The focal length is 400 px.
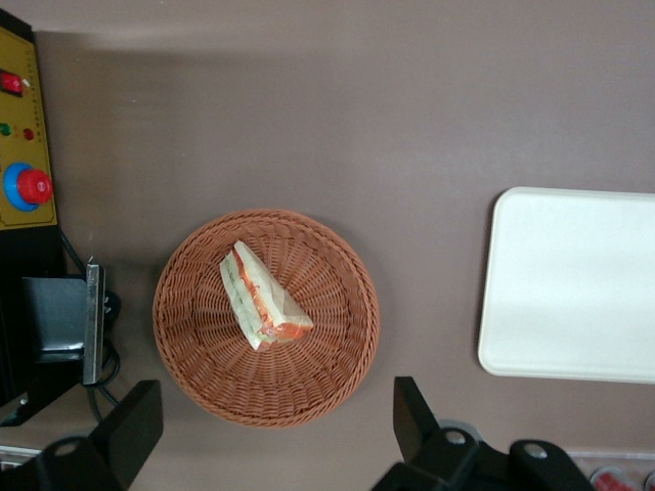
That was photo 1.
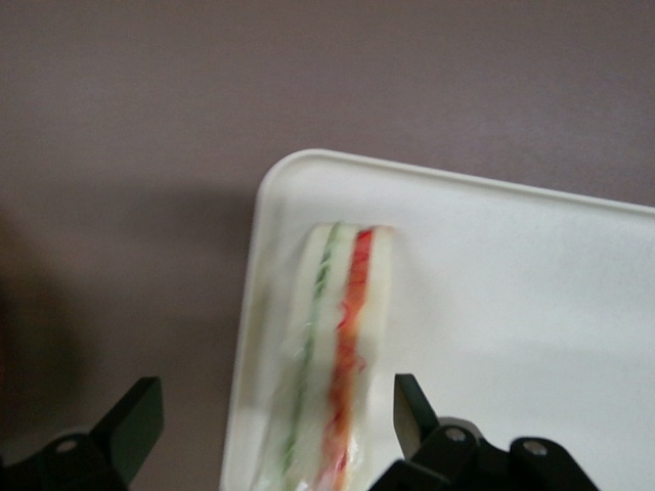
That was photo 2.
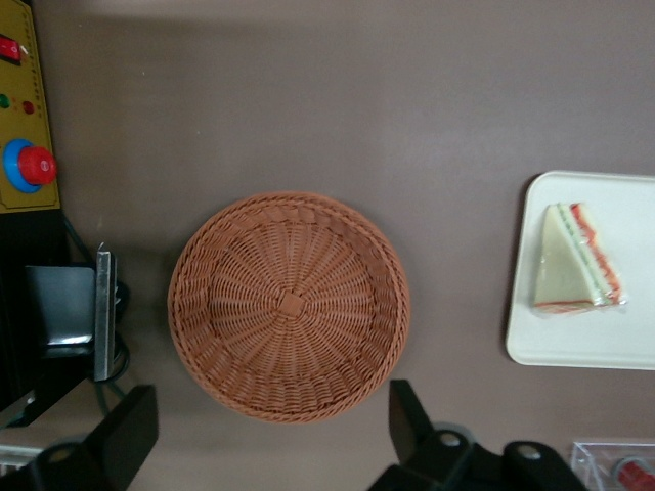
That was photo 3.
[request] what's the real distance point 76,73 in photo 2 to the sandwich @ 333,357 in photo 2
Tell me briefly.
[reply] Straight line: 9in.
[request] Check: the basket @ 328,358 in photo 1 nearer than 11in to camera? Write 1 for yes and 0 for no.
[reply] 0
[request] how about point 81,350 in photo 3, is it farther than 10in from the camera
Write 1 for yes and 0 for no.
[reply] 1
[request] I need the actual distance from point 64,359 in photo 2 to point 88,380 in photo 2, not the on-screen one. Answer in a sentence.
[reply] The distance is about 1in.
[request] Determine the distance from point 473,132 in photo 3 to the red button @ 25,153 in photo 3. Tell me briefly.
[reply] 21in
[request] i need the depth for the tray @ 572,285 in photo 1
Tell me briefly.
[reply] Around 22in.
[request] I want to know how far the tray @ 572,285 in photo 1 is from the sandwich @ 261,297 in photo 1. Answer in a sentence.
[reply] It comes to 17in.
